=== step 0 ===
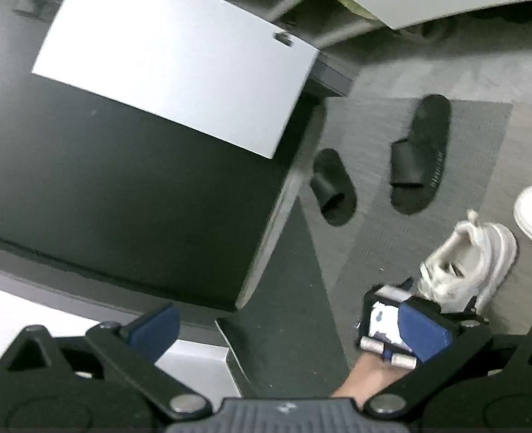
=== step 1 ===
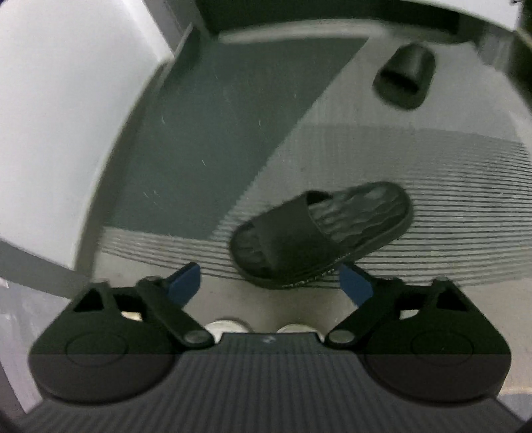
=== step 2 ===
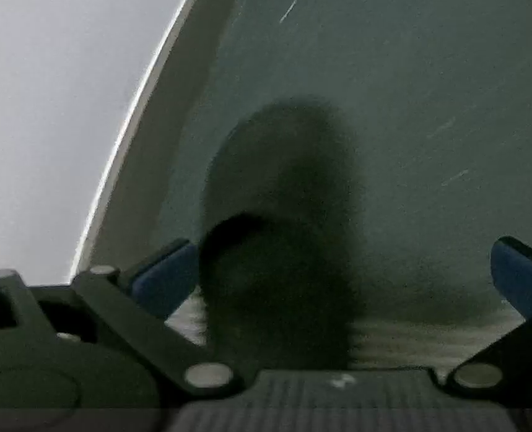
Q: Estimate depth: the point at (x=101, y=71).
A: Around 35.7 centimetres
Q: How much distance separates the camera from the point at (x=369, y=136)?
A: Around 37.7 centimetres
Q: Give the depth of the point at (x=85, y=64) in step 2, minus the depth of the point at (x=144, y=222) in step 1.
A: -11.9 centimetres
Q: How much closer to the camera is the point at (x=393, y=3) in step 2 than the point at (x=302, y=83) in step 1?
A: 8.7 centimetres
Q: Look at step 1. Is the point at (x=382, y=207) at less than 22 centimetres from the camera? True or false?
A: False
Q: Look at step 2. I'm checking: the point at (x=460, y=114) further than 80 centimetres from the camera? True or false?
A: False
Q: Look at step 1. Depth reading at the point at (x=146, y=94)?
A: Around 60.1 centimetres
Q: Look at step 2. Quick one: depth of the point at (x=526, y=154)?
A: Around 32.1 centimetres
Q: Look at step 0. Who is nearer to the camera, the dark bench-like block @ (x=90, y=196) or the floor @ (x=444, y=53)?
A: The floor
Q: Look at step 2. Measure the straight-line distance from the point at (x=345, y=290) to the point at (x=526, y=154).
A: Around 17.8 centimetres
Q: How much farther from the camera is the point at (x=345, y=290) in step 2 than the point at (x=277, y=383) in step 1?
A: 28.7 centimetres
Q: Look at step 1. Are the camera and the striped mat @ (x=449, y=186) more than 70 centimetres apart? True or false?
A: False
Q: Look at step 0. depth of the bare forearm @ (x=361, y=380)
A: Around 37.3 centimetres
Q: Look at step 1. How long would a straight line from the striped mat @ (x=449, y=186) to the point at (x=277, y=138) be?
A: Around 33.5 centimetres
